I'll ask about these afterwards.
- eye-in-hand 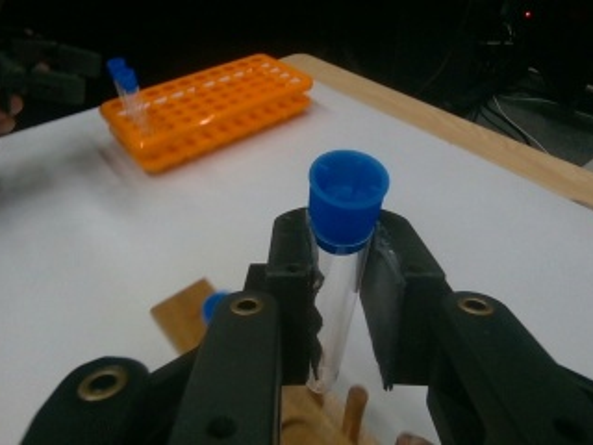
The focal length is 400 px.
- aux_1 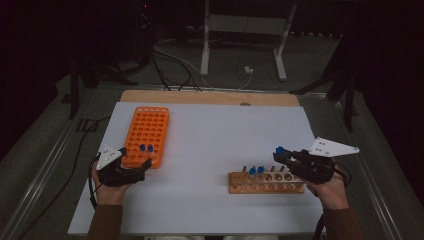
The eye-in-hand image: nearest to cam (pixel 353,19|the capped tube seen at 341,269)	The capped tube seen at 341,269
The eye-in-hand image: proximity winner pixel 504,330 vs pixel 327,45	Pixel 504,330
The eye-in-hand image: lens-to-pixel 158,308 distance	22 centimetres
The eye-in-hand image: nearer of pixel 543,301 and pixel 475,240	Pixel 543,301
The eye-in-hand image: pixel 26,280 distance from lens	35 centimetres
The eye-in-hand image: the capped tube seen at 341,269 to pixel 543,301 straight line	30 centimetres
